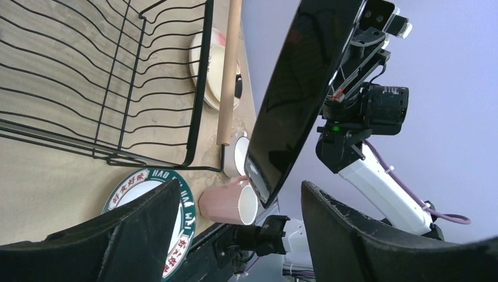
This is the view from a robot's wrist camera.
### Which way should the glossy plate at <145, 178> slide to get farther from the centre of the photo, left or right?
Left

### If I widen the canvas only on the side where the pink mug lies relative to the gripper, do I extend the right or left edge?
Left

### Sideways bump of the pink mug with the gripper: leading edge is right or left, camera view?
Left

